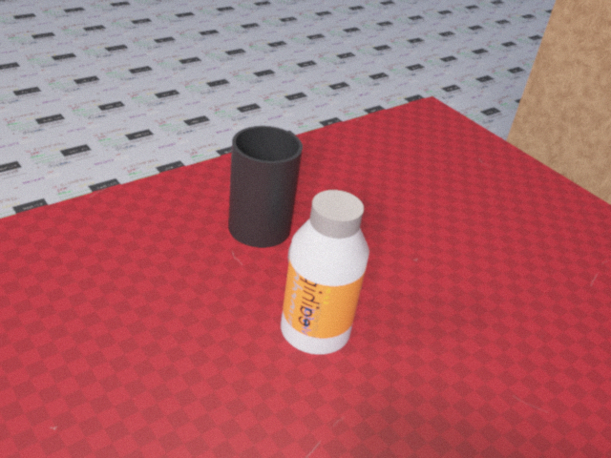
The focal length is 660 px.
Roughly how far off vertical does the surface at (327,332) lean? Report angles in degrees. 0
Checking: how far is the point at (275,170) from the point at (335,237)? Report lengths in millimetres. 102
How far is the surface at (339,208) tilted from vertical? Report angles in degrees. 90
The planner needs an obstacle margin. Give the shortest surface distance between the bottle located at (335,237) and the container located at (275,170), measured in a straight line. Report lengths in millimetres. 62
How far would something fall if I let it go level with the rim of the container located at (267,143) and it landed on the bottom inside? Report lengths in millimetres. 76
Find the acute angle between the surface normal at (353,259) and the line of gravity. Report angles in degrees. 62
